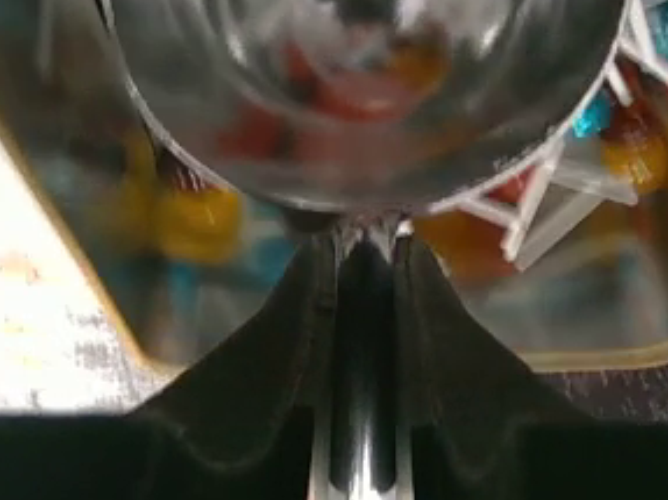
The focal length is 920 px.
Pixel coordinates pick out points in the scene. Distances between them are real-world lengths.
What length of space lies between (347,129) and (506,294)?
0.084m

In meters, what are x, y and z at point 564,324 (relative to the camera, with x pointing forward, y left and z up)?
(0.186, -0.047, -0.015)

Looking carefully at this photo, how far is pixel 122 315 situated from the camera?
17.9 centimetres

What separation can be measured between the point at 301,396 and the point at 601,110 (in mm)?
112

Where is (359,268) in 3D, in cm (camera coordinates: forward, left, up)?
(12.3, -0.3, -0.2)

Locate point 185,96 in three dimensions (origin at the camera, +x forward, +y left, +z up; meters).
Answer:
(0.115, 0.019, 0.020)

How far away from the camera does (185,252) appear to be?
19.7 cm

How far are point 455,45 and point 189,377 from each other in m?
0.055

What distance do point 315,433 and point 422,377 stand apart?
0.59 inches

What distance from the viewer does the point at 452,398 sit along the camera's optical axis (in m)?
0.083

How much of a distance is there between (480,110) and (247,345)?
0.140ft

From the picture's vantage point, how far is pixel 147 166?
186mm

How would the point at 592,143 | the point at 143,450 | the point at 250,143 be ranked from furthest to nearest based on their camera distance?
the point at 592,143 > the point at 250,143 > the point at 143,450

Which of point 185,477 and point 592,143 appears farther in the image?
point 592,143

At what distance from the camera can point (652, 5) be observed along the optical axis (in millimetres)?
136

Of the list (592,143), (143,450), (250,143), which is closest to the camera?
(143,450)

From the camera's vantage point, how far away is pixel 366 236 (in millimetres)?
133

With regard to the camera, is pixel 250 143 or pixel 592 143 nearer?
pixel 250 143

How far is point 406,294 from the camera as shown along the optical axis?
0.376ft

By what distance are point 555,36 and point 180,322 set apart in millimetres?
106

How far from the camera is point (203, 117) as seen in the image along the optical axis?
116 mm

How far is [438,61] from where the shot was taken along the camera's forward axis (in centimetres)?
11.6
